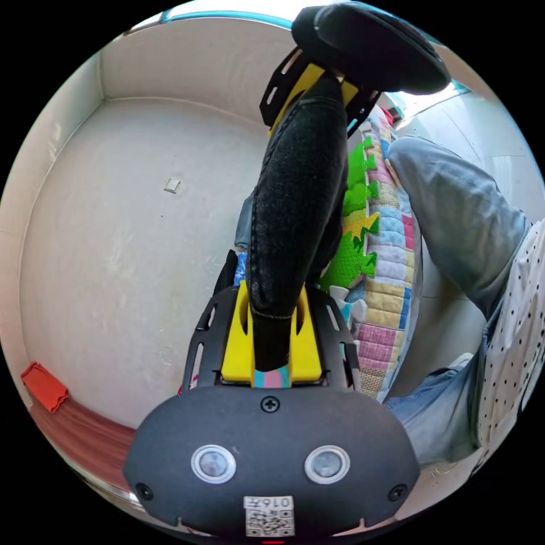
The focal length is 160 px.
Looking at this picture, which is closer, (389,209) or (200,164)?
(389,209)

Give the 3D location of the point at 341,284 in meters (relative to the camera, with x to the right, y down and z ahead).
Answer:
(0.168, 0.018, 0.376)

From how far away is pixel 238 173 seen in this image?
136.1cm

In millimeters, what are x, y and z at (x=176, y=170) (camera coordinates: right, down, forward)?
(-867, -945, 1082)

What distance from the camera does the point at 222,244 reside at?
1327 mm

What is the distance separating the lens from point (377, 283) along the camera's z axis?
34.8 cm

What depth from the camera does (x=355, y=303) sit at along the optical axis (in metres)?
0.352

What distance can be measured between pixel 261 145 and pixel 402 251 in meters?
1.863

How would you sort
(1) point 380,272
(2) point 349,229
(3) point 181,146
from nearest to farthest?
(1) point 380,272
(2) point 349,229
(3) point 181,146

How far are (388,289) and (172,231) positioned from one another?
1.418m

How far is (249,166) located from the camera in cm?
140.5

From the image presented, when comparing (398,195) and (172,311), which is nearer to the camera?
(398,195)

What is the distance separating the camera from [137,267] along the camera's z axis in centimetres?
99.6

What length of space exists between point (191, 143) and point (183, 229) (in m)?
0.908

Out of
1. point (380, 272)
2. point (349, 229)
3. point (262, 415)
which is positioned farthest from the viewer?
point (349, 229)

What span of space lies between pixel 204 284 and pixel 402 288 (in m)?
1.306

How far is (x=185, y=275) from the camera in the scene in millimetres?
1194

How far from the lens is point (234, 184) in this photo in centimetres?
134.8

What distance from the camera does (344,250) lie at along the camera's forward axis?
0.401 m

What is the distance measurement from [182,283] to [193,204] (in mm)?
679

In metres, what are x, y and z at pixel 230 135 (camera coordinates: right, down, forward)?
(-0.470, -1.508, 1.281)

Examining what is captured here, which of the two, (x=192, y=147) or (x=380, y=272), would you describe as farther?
(x=192, y=147)

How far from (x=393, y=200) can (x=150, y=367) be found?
1.880m
